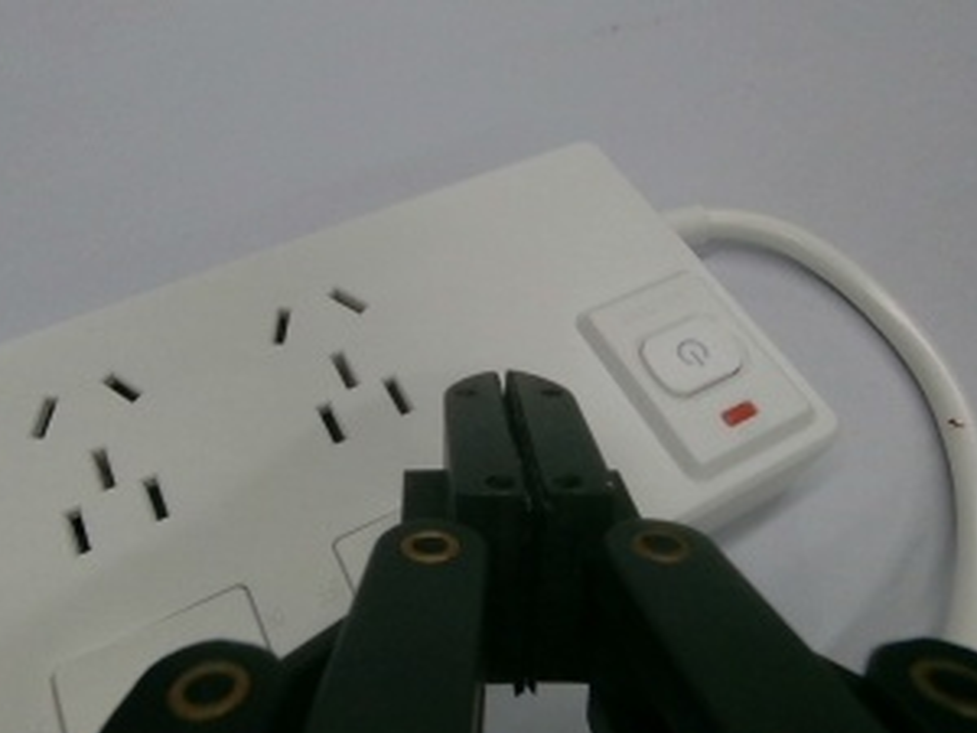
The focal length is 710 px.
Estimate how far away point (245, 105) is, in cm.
20.1
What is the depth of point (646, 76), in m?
0.211
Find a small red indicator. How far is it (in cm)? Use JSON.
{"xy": [737, 415], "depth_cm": 12.5}
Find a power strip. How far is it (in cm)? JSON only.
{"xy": [102, 496], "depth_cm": 11.6}
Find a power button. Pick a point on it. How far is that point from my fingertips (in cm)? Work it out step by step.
Where the fingertips would meet: at (490, 438), depth ≈ 11.4 cm
Power button: at (692, 353), depth ≈ 13.1 cm
Ahead = object depth − fingertip depth = 13.1 − 11.4 = 1.7 cm
Right of the fingertips ≈ 3.9 cm
Down from the fingertips ≈ -1.5 cm
Distance = √(ahead² + right² + down²) = √(1.7² + 3.9² + (-1.5)²) = 4.5 cm
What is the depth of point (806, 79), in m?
0.212
